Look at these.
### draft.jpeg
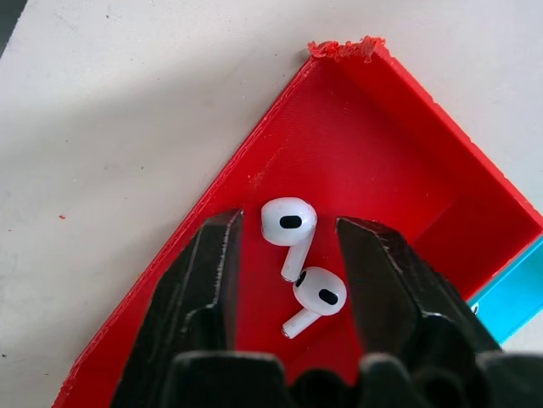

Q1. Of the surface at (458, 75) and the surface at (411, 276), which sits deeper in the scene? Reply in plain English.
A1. Of the surface at (458, 75) and the surface at (411, 276), the camera is farther from the surface at (458, 75).

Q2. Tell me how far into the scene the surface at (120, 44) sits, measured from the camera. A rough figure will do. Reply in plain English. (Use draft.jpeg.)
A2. The range from the camera to the surface at (120, 44) is 4 in.

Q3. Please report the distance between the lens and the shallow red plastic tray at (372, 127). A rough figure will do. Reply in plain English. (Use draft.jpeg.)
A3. The photo places the shallow red plastic tray at (372, 127) at a depth of 4 in.

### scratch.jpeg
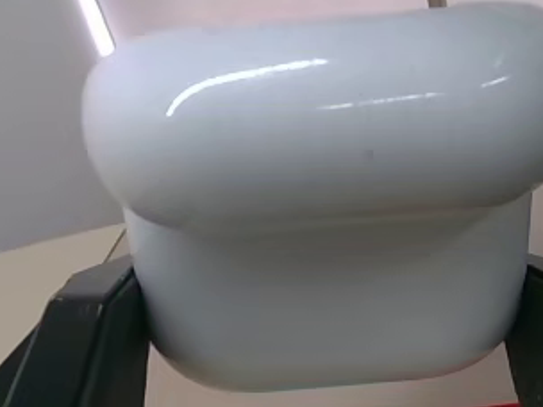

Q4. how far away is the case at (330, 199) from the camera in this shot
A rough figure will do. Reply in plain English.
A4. The case at (330, 199) has a depth from the camera of 3 in.

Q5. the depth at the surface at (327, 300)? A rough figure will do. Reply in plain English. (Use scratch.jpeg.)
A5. From the lens, the surface at (327, 300) is about 3 in away.

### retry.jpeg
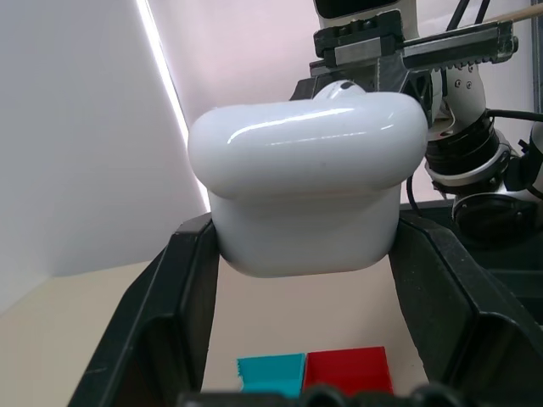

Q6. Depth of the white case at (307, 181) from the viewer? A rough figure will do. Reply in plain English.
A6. The depth at the white case at (307, 181) is 3 in.

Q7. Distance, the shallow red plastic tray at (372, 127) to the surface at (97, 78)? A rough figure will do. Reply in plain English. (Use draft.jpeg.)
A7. The estimated distance from the surface at (97, 78) to the shallow red plastic tray at (372, 127) is 3 in.

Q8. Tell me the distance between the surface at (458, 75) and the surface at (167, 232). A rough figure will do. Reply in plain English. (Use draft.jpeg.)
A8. In the real scene, the surface at (458, 75) and the surface at (167, 232) are separated by 4 in, point to point.

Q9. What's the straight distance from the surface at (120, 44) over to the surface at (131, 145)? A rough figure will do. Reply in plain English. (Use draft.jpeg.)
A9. A string stretched from the surface at (120, 44) to the surface at (131, 145) would measure 1 in.

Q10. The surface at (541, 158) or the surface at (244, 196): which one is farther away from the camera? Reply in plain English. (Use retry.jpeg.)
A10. Between the surface at (244, 196) and the surface at (541, 158), the one that lies farther from the camera is the surface at (541, 158).

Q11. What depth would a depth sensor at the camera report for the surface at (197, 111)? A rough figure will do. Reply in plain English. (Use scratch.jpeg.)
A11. The range from the camera to the surface at (197, 111) is 3 in.

